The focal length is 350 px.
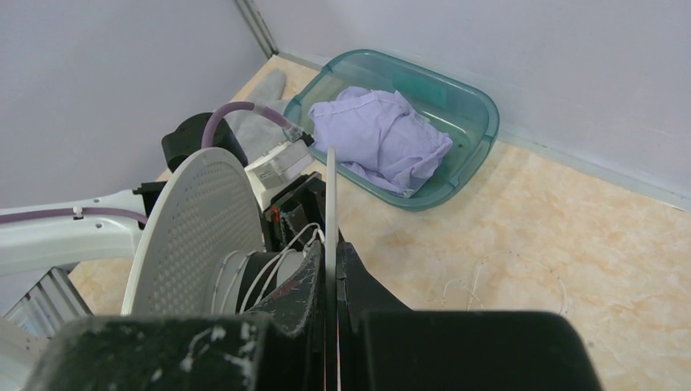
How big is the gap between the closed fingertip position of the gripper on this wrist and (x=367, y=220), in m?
0.476

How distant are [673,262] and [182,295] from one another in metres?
0.607

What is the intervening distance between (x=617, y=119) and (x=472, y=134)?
8.05 inches

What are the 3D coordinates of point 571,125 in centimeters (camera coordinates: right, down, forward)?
(35.4, -11.4, 54.8)

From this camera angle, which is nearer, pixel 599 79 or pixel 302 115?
pixel 599 79

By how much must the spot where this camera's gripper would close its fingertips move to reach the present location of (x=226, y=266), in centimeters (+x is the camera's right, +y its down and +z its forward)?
(-5.5, 1.4, 2.5)

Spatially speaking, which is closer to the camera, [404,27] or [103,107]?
[404,27]

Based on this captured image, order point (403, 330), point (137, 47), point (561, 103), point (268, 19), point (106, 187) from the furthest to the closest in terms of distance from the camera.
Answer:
point (268, 19) > point (106, 187) > point (137, 47) > point (561, 103) > point (403, 330)

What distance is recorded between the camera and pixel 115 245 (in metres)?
0.361

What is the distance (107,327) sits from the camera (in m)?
0.032

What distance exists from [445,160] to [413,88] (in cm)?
16.5

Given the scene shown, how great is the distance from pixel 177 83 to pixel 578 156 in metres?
0.831

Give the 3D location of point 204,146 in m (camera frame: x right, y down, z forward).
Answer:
(-0.132, -0.048, 0.327)

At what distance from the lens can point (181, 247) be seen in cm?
14.2

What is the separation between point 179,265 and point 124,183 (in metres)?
0.816

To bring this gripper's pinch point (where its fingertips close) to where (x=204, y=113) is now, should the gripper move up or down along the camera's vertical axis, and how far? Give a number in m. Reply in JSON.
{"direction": "up", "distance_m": 0.107}

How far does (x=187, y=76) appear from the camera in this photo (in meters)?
0.816

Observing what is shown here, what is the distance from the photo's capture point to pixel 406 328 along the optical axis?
1.29 inches

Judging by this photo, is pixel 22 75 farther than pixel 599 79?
Yes

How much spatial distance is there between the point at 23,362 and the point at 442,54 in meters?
0.754

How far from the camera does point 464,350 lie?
0.103 feet

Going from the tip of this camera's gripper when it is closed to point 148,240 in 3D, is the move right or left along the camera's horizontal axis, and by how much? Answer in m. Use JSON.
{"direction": "left", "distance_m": 0.064}

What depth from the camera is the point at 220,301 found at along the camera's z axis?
0.535 feet

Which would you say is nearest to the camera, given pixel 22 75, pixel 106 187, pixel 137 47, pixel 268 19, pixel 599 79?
pixel 599 79

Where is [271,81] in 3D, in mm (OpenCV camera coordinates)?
(-176, -276, 835)

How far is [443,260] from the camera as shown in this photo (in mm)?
555

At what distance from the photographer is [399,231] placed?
59.7 centimetres
